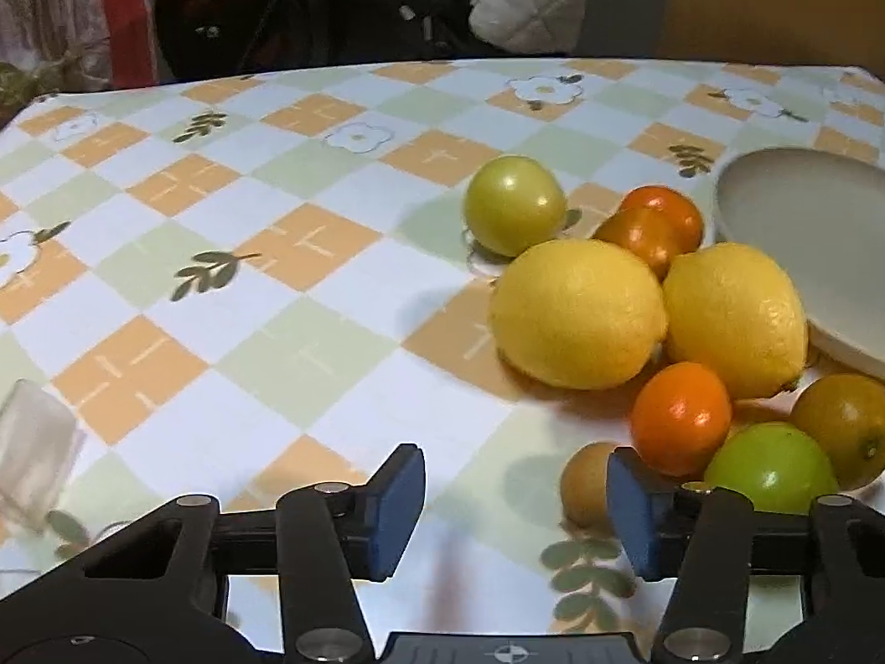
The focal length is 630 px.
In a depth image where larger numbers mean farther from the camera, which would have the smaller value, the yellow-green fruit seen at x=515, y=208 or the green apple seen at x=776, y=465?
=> the green apple
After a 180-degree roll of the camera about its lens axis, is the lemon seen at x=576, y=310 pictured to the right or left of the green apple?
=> right
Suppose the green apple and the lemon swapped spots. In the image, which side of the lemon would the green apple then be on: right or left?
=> left
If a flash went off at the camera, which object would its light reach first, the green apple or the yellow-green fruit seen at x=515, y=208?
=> the green apple
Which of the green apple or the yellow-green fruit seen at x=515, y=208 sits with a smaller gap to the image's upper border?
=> the yellow-green fruit
